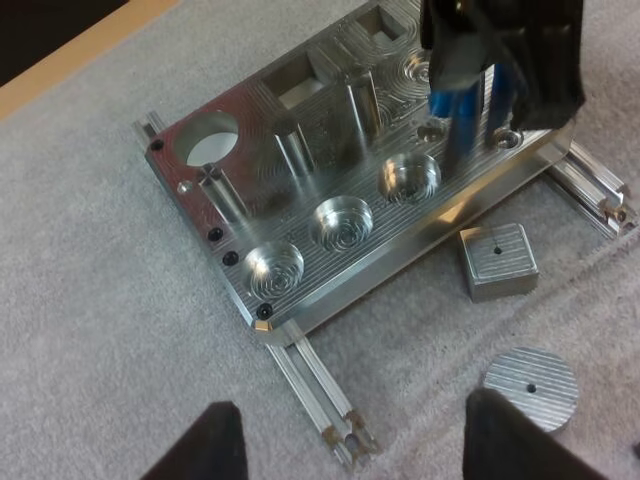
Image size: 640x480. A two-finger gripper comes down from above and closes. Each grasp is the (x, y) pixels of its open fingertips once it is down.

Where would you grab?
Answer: [[270, 167], [324, 144]]

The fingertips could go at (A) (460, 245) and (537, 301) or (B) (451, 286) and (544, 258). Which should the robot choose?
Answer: B

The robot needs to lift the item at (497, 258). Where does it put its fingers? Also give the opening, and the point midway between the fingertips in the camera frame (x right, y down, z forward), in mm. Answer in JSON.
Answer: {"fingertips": [[446, 291], [541, 242]], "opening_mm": 70, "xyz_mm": [106, 11, 399]}

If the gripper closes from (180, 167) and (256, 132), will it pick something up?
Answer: No

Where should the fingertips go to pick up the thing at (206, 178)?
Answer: [[200, 216], [251, 183]]

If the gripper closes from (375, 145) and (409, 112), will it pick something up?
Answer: No

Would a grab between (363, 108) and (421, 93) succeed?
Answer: No

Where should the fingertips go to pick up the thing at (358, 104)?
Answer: [[336, 119], [393, 104]]

